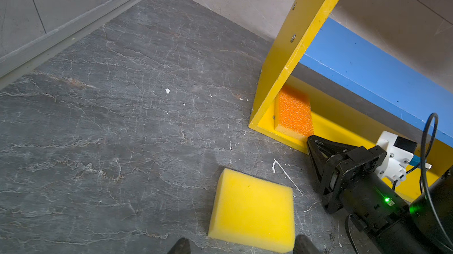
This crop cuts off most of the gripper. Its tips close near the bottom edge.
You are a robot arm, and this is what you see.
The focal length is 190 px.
Q1. Estimate the camera's range to the yellow foam sponge at pixel (252, 216). (Unit: millimetres) Roughly is fine. Return JSON.
A1. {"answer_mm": 217}

Q2. How far do the arm's fingertips sit from the orange sponge at pixel (293, 124)? (Unit: millimetres) Roughly is fine. Return JSON.
A2. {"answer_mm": 269}

Q3. Could you tell me how far to the left or right the yellow foam sponge at pixel (252, 216) is from the fingers? (Unit: millimetres) Roughly is fine. Return JSON. Count right as positive.
A3. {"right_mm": 13}

